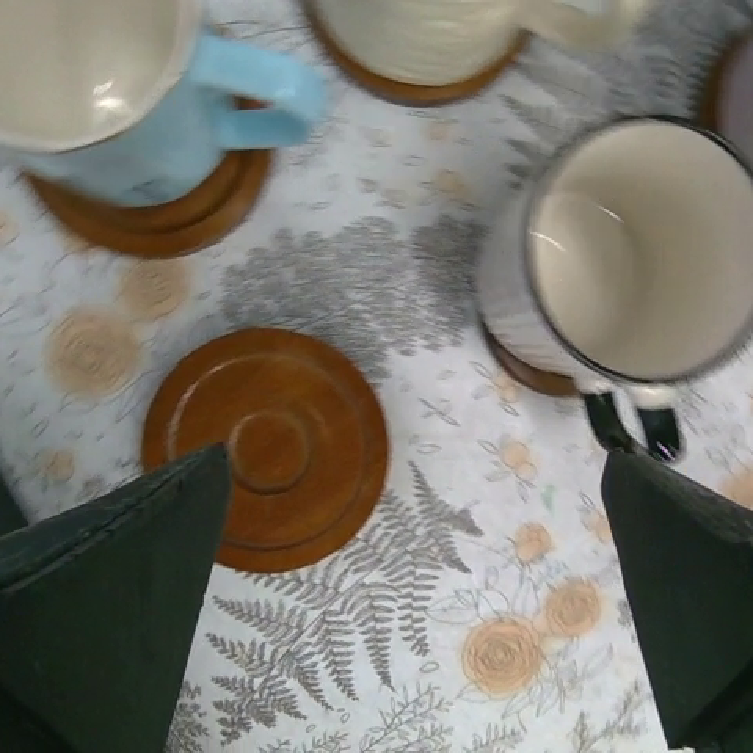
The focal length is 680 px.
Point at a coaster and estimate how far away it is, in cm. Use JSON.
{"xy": [159, 220], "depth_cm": 29.1}
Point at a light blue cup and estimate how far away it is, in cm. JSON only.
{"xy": [58, 80], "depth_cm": 18.4}
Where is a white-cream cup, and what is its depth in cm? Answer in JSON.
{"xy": [645, 253], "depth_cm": 29.6}
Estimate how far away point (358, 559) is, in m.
0.317
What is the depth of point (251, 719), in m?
0.315
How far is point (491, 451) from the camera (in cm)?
32.2
